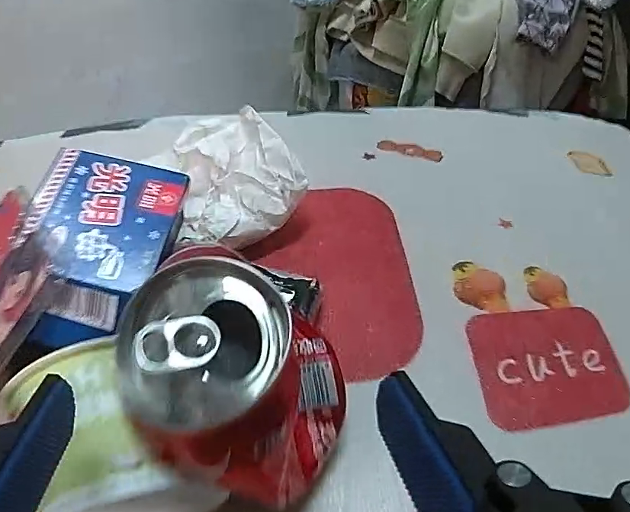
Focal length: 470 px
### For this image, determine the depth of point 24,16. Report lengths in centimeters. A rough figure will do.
84 centimeters

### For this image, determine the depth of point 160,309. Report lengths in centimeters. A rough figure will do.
13 centimeters

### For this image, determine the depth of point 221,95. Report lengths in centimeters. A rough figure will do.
113 centimeters

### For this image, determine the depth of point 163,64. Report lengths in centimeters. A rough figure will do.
104 centimeters

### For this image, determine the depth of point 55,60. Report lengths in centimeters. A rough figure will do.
94 centimeters

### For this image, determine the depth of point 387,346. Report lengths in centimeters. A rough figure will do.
25 centimeters

